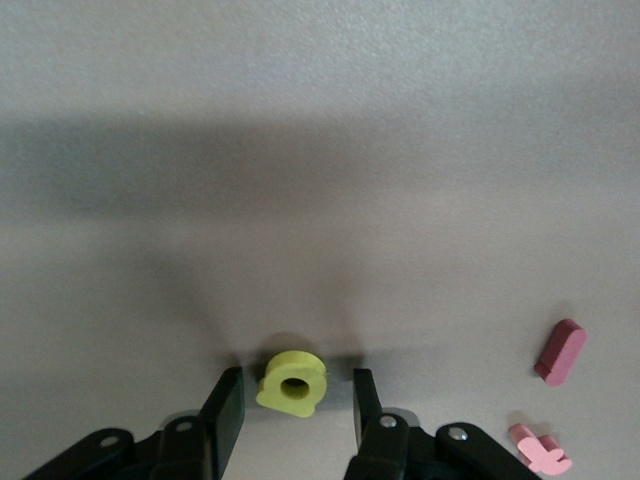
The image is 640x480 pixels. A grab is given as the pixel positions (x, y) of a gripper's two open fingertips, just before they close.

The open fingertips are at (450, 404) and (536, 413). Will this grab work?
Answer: No

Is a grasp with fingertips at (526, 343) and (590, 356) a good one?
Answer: Yes

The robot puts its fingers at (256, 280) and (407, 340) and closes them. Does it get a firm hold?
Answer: No

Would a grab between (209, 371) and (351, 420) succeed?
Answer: Yes

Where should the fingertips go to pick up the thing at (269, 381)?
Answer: [[275, 439], [333, 315]]

